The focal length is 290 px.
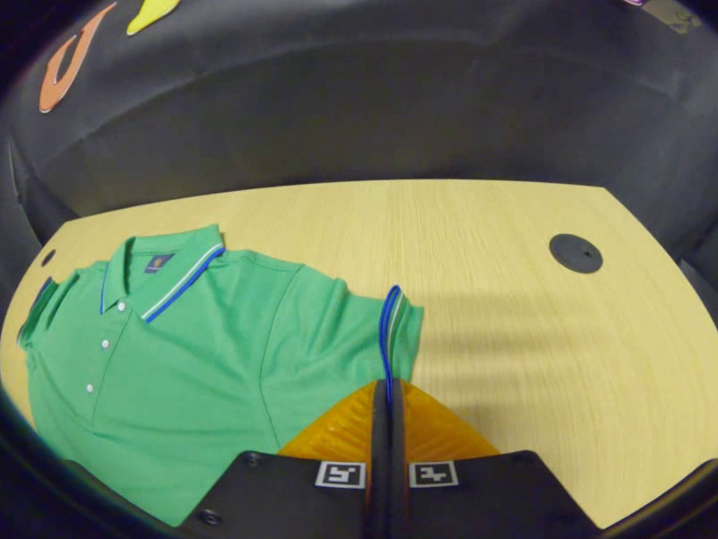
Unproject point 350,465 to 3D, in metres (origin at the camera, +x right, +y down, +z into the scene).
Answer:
(-0.004, 0.066, 0.066)

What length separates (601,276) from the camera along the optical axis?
0.172 meters

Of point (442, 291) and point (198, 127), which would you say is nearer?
point (442, 291)

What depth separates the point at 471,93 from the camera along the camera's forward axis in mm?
227

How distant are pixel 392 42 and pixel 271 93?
143mm

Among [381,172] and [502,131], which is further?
[381,172]

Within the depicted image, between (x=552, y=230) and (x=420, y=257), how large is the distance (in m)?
0.135

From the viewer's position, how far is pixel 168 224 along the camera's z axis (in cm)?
31.3

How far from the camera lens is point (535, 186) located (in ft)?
0.927

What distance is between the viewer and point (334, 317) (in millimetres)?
183

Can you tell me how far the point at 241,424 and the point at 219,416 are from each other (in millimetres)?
14

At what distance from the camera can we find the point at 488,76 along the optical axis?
0.674ft

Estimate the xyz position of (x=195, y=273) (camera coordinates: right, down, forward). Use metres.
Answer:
(-0.146, 0.005, 0.226)

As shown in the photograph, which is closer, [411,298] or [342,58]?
[411,298]

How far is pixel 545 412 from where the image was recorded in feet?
0.368

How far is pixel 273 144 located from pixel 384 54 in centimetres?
17.4

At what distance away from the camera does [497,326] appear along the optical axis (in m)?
0.162
